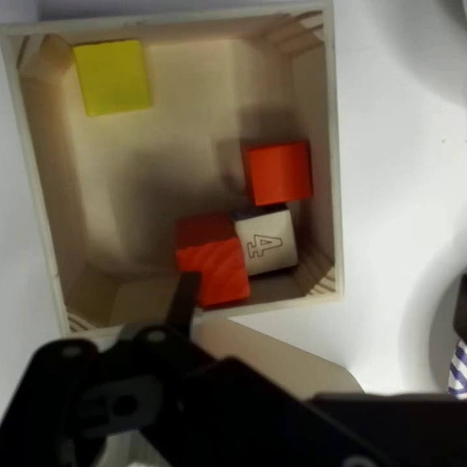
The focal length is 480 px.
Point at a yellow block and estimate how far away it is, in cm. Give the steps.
Position in the image: (113, 78)
Opposite edges: (79, 82), (148, 70)
Span in pixels = √((148 - 79)² + (82 - 70)²) = 70 px
Physical span ≈ 3.1 cm
Depth = focal length × physical span / span in pixels = 480 × 3.1 / 70 = 21.3 cm
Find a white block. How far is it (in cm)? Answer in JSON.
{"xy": [266, 241], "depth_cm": 24.5}
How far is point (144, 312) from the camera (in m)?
0.23
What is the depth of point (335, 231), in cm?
21.9
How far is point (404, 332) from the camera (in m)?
0.31
